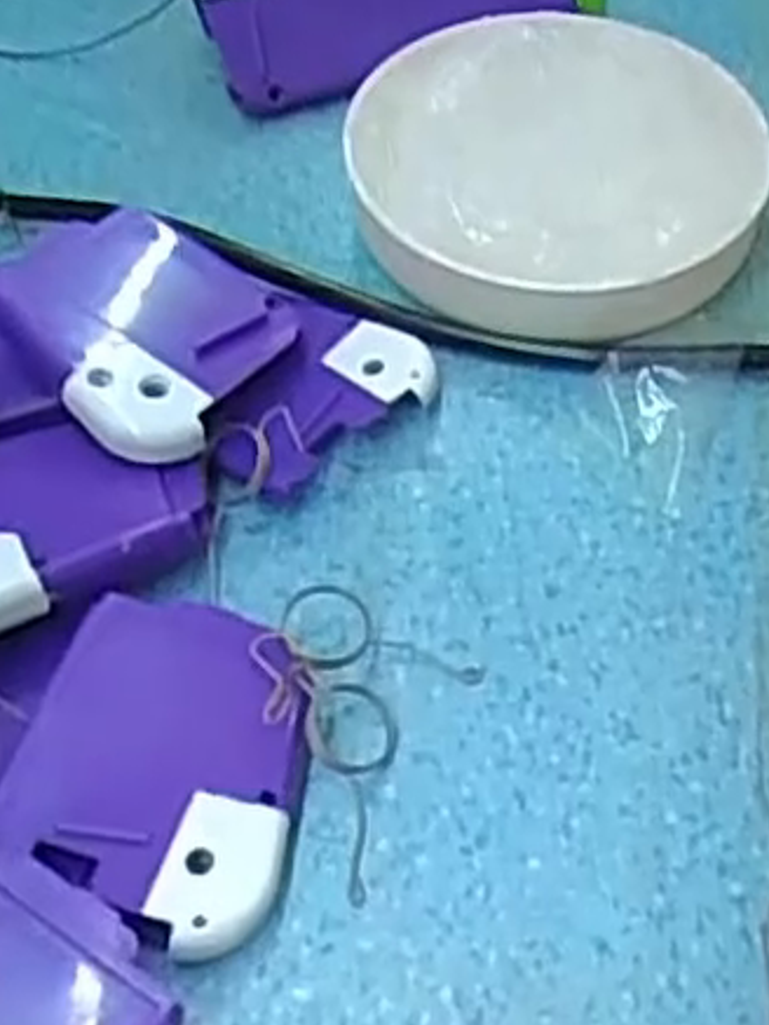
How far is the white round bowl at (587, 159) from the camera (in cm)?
37.4
